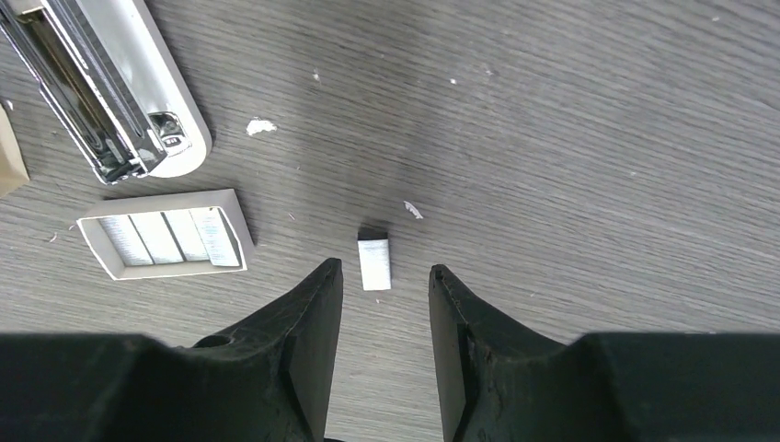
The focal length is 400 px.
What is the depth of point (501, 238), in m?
0.167
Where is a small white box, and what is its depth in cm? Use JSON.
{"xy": [218, 229], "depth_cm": 14.7}
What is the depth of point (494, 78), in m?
0.131
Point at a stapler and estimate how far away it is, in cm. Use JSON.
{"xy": [87, 43], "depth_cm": 10.0}
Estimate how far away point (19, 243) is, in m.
0.165
